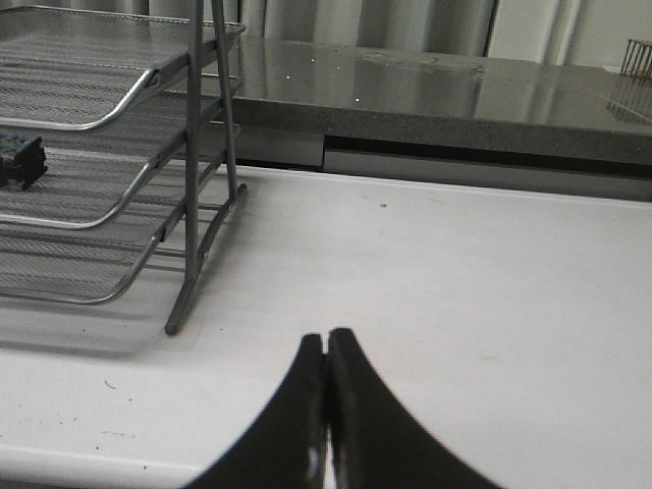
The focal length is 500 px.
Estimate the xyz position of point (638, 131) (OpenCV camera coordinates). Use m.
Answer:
(0.408, -0.130, 0.654)

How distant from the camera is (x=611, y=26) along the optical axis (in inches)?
45.93

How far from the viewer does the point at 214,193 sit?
0.596 metres

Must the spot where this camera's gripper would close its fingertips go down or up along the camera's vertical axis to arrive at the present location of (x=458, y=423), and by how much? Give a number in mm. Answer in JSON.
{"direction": "down", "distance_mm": 93}

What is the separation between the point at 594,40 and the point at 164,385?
49.19 inches

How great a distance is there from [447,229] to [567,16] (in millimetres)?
868

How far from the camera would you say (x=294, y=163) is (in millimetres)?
694

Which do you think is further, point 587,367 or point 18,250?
point 18,250

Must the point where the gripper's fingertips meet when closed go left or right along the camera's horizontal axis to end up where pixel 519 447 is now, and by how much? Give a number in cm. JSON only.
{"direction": "right", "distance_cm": 12.0}

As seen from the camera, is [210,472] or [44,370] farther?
[44,370]

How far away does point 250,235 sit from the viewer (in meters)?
0.534

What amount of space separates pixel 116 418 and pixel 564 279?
0.419 meters

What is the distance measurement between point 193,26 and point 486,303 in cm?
33.8

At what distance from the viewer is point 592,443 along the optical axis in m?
0.325

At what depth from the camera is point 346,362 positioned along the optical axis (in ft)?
0.312

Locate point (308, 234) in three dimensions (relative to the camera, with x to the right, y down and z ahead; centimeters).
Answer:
(-1.6, 0.2, 54.5)

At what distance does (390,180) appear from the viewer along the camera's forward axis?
27.49 inches

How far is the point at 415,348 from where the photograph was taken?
393 millimetres

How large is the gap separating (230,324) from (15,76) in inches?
11.55

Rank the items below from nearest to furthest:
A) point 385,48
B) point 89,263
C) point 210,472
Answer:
point 210,472 < point 89,263 < point 385,48

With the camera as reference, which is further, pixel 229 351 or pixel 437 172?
pixel 437 172

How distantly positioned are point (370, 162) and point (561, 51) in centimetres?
77.4

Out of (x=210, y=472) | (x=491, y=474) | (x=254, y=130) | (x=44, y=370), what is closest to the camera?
(x=210, y=472)

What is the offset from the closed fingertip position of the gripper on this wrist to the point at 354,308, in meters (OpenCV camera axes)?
(0.024, 0.034, 0.318)

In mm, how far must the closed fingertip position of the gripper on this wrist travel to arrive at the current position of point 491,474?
236

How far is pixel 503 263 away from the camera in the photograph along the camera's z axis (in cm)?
52.1

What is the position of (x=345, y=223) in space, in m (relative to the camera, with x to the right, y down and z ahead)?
(0.026, -0.010, 0.573)
